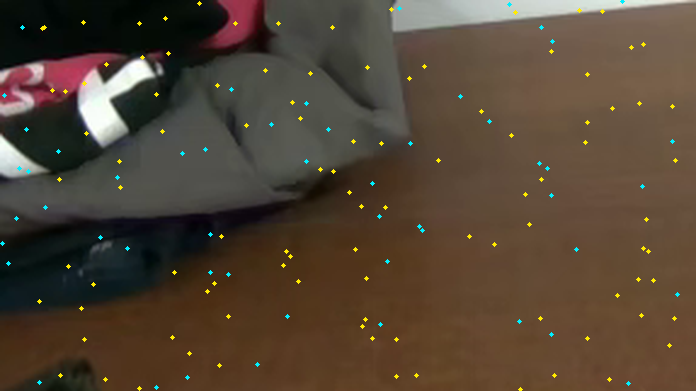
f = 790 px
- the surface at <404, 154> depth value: 472 mm.
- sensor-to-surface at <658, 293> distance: 337 mm.
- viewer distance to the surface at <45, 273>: 414 mm.
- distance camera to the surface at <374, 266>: 394 mm.
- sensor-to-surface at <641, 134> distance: 439 mm.
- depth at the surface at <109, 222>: 408 mm.
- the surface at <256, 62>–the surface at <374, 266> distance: 125 mm.
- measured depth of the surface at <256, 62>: 426 mm.
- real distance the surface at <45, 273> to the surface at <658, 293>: 290 mm.
